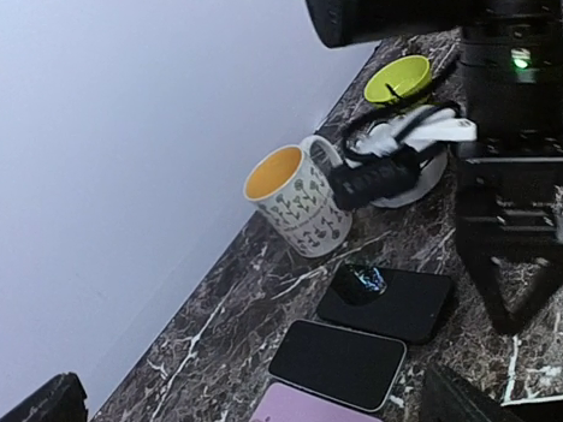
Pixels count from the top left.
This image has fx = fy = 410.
If the thin black phone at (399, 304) were exchanged with the mug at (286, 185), would the thin black phone have to travel rightward in the camera's view?
Answer:
no
If this photo were cropped to just its right half, would most of the thin black phone survive the crop?
Answer:
yes
If this image were a map with north pointing down, which of the thin black phone or the mug would lie further north?
Answer:
the thin black phone
Which direction in the camera image, right or left, would you advise sending the gripper so it ends up farther from the mug?
Answer:
left
Turn the image upside down: which of the mug or the thin black phone would now appear higher?
Answer:
the thin black phone
